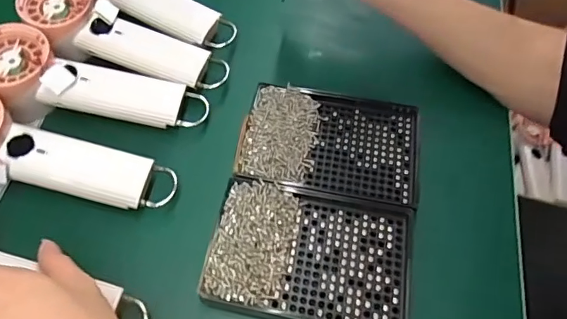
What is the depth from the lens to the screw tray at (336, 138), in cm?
38.4
